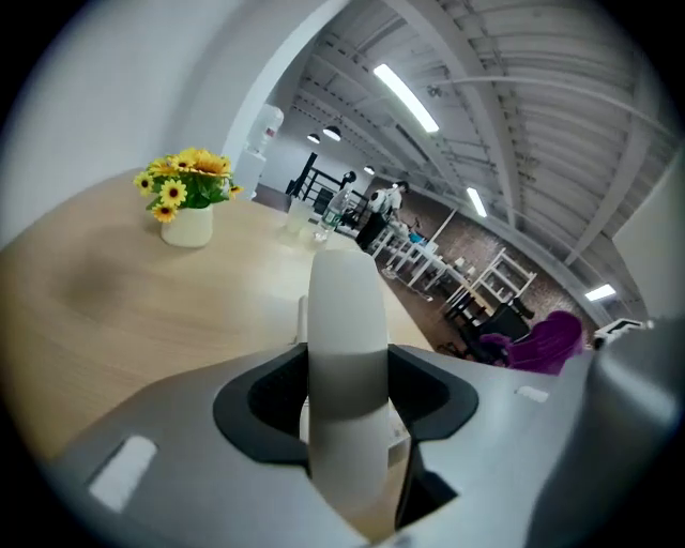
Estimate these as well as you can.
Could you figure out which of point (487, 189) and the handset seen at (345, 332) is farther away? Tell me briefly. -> For point (487, 189) versus the handset seen at (345, 332), the deeper object is point (487, 189).
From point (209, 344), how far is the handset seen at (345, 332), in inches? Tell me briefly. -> The segment joining point (209, 344) and the handset seen at (345, 332) has a length of 7.1 inches.
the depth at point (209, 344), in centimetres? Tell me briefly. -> The distance from the camera to point (209, 344) is 15.3 centimetres.
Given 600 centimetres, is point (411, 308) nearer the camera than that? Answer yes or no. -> Yes
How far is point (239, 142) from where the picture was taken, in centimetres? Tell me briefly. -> Looking through the camera, point (239, 142) is about 80.3 centimetres away.
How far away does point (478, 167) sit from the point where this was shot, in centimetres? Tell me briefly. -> The depth of point (478, 167) is 248.4 centimetres.
